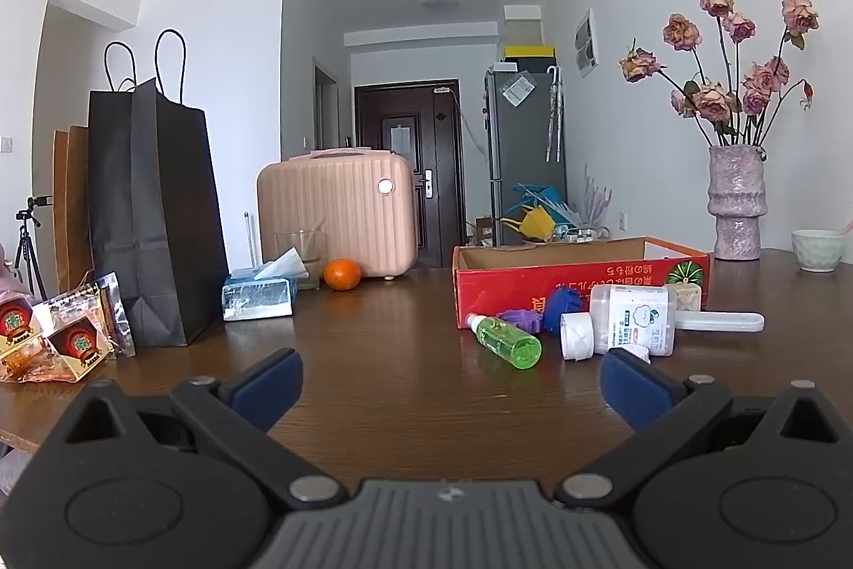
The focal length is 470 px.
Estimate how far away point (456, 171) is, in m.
5.20
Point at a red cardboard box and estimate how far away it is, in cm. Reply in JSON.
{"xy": [581, 273], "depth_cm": 53.6}
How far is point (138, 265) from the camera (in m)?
0.48
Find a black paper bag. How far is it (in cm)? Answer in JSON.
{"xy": [150, 220], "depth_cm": 47.4}
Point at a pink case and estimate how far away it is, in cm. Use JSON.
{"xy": [338, 210], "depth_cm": 85.6}
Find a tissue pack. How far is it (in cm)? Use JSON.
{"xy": [259, 295], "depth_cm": 61.8}
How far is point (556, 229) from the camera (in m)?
2.83
